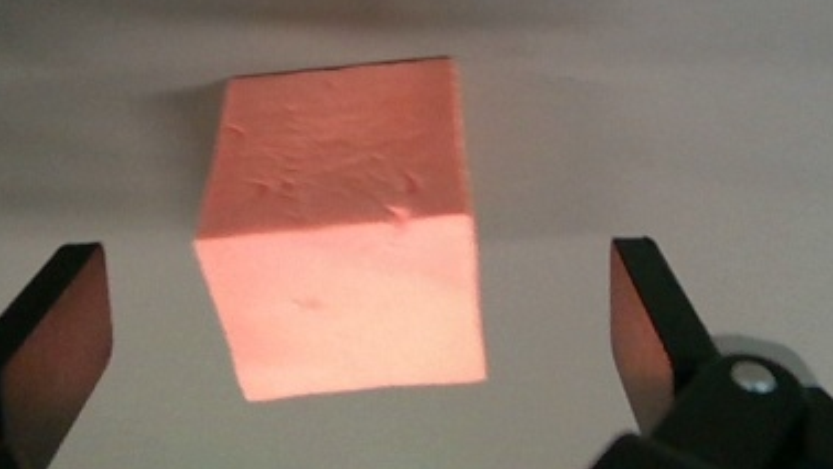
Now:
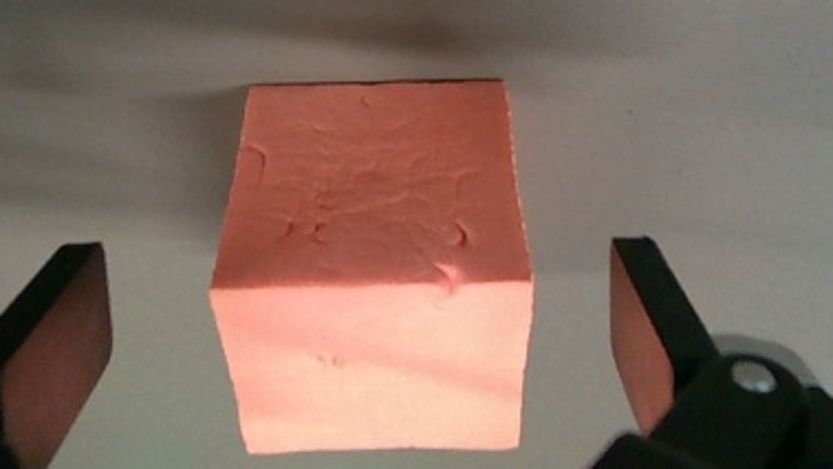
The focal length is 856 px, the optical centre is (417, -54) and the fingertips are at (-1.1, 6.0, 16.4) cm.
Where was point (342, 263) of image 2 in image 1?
[307, 212]
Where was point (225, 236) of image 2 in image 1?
[208, 201]
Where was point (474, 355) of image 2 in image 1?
[430, 287]
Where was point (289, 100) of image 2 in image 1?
[264, 87]
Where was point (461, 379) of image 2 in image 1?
[423, 313]
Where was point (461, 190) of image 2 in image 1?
[412, 148]
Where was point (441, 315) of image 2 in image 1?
[395, 251]
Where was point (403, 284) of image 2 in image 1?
[359, 224]
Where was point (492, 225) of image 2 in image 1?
[438, 173]
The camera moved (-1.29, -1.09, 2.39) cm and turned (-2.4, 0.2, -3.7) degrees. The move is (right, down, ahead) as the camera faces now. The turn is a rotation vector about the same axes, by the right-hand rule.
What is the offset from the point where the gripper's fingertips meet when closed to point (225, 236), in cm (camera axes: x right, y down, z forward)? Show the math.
Same point in image 1: (208, 201)
Lens distortion: small
Without the rotation = (208, 201) rotated by (2.4, -0.2, 3.7) degrees = (192, 149)
Parallax in y = 149 - 236 = -87 px
Pixels from centre = 149 - (-54) = 203 px
Depth = (focal length * move down - pixels from centre * move ahead) / parallax = (856 * (-1.09) - 203 * 2.39) / (-87) = (-933.04 - 485.17) / (-87) = -1418.21 / (-87) = 16.3 cm
Right of the camera = (x - centre x) * depth / focal length = (225 - 417) * 16.3 / 856 = -3.7 cm
Down from the camera = (y - centre y) * depth / focal length = (236 - (-54)) * 16.3 / 856 = 5.5 cm
Offset = (right, down, depth) - fingertips = (-3.7, 5.5, 16.3) - (-1.1, 6.0, 16.4) = (-2.6, -0.5, -0.1) cm
Is that point where the fingertips would close? maybe
